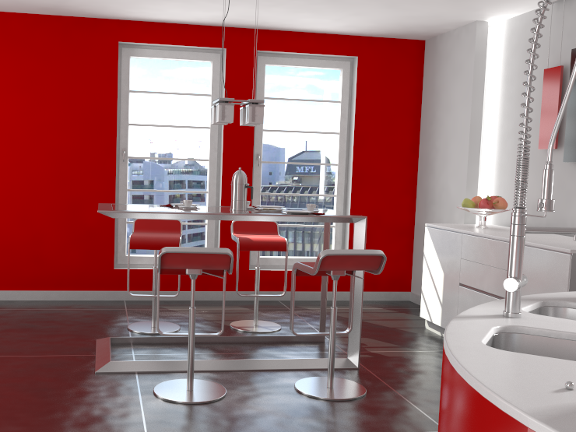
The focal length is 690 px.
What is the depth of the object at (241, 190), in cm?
465.1
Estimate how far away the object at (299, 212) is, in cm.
448.1
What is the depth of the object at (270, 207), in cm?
498.1
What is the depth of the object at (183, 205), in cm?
487.3
